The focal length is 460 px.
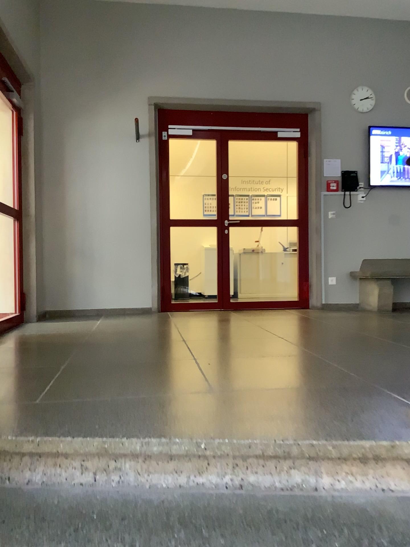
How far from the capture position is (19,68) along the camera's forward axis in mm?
4418

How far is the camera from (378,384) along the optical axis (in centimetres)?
196

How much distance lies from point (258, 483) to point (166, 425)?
348 millimetres

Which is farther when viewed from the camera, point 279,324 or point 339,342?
point 279,324

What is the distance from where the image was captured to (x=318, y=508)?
131cm

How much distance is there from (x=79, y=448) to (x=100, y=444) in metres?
0.08

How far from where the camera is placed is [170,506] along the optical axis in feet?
4.36

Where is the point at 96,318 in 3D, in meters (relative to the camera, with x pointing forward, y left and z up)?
(4.48, 1.06, -0.50)

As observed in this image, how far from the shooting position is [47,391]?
1921 millimetres

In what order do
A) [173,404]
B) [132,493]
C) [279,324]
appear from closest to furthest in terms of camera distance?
[132,493], [173,404], [279,324]

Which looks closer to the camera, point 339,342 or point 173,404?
point 173,404

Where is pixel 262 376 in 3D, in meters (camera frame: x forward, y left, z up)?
(2.15, -0.28, -0.51)

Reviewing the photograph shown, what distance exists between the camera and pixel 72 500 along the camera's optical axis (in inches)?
53.7

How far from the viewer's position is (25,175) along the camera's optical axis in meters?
4.69

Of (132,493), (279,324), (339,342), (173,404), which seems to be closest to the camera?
(132,493)

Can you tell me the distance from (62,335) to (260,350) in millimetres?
1615

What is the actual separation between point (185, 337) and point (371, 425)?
6.21ft

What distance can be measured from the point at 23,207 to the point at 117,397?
10.9 feet

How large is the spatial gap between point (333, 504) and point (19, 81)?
4539 millimetres

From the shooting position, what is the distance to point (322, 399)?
5.81ft

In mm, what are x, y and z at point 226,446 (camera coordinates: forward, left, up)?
(1444, -70, -567)

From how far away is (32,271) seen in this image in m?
4.76

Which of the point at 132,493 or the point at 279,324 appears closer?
the point at 132,493
